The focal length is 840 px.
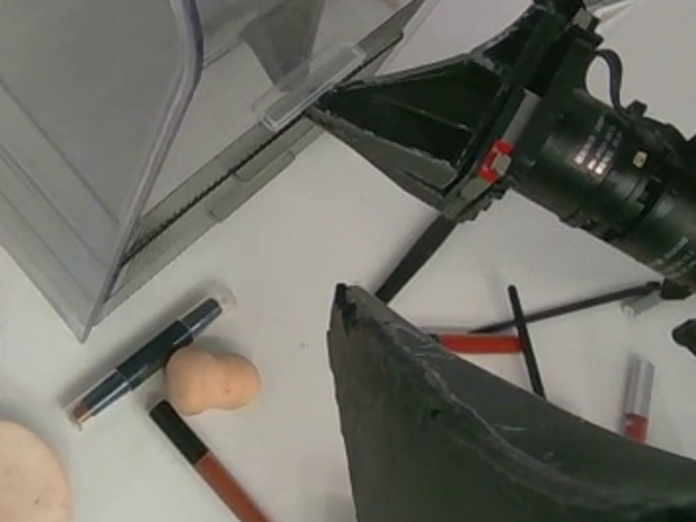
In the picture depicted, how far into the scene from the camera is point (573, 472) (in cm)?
7.5

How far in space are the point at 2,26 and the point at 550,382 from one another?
0.42 meters

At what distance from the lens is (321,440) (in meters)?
0.52

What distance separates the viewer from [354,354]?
5.16 inches

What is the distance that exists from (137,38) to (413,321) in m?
0.35

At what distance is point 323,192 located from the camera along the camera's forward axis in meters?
0.58

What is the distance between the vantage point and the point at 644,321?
0.65m

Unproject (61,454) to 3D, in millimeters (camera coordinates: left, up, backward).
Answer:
(158, -108, -451)

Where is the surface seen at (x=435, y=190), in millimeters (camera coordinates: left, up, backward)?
(-40, 34, -420)

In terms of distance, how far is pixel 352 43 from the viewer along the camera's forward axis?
0.43 meters

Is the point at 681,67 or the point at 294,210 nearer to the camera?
the point at 294,210

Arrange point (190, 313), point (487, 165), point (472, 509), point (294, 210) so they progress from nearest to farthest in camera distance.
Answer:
point (472, 509), point (487, 165), point (190, 313), point (294, 210)

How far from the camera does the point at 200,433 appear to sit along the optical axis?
0.49 m

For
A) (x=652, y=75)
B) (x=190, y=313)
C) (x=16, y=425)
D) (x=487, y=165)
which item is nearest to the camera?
(x=487, y=165)

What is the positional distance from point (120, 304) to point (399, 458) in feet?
1.34

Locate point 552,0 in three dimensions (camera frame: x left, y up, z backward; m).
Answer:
(-0.104, 0.136, -0.459)

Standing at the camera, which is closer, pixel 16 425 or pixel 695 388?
pixel 16 425

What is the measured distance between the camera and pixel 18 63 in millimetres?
320

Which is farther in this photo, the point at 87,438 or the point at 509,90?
the point at 87,438

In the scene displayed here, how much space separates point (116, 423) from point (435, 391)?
0.40 meters

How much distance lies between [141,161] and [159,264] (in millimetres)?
207

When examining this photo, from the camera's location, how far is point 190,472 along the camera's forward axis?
47.7cm

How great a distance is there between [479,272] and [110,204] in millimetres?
327
